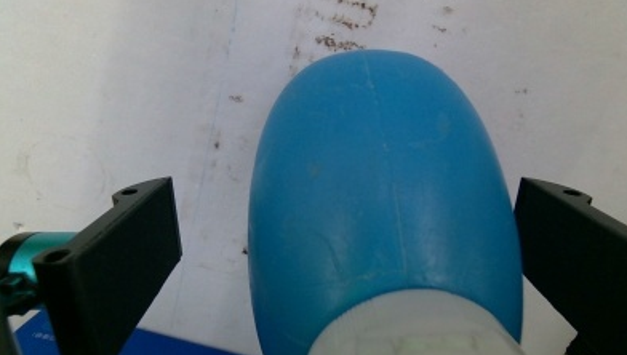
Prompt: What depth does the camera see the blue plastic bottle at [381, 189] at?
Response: The distance from the camera to the blue plastic bottle at [381, 189] comes out to 5.3cm.

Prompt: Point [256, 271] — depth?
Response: Seen from the camera, point [256, 271] lies at a depth of 6.2cm.

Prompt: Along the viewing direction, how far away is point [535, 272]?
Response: Point [535, 272] appears at a camera distance of 8.8cm.

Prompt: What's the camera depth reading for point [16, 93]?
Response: The distance between the lens and point [16, 93] is 20.9cm.

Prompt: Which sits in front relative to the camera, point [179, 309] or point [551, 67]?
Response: Of point [179, 309] and point [551, 67], the one in front from the camera's view is point [551, 67].

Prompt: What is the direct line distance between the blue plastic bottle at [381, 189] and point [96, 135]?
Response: The actual distance between the blue plastic bottle at [381, 189] and point [96, 135] is close to 22.2cm.

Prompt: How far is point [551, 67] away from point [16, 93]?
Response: The Euclidean distance from point [551, 67] to point [16, 93] measures 32.3cm.

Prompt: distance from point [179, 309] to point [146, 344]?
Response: The segment joining point [179, 309] and point [146, 344] has a length of 3.3cm.

